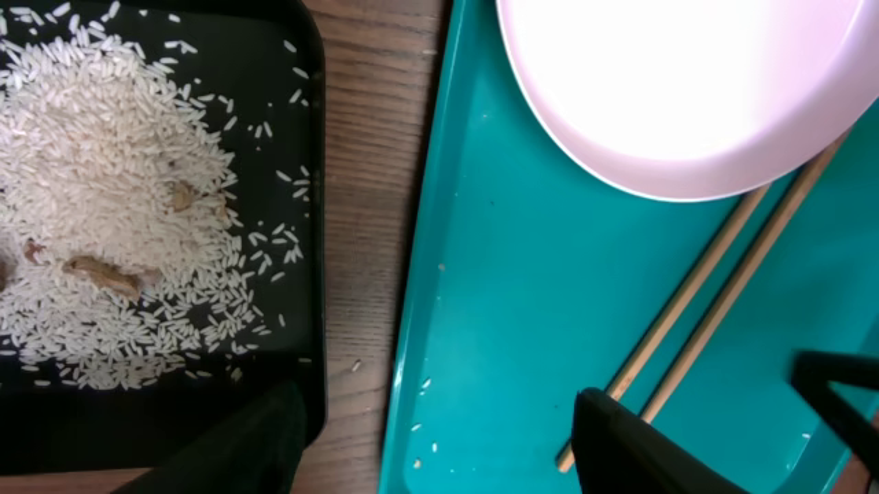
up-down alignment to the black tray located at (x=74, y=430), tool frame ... down 3.4 in
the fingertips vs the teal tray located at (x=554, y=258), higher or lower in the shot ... lower
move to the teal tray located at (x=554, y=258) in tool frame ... right 2.2 in, down 1.2 in, forward 4.9 in
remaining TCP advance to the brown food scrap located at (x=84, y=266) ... 3.6 in
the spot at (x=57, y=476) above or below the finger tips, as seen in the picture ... below
